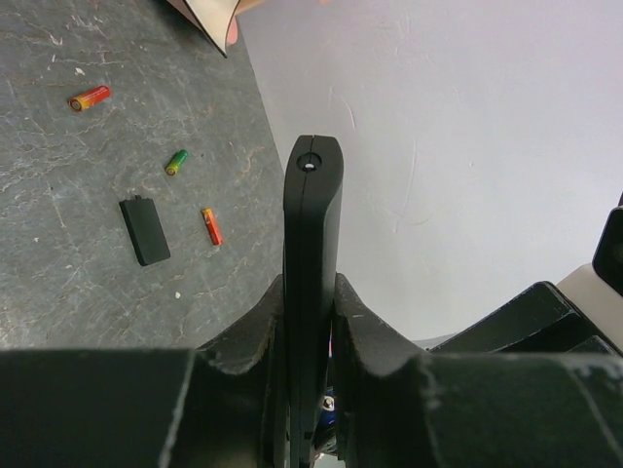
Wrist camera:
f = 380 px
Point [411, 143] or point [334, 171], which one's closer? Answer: point [334, 171]
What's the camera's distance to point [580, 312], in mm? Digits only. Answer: 173
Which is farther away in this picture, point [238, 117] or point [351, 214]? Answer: point [351, 214]
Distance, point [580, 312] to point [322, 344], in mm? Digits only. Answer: 136
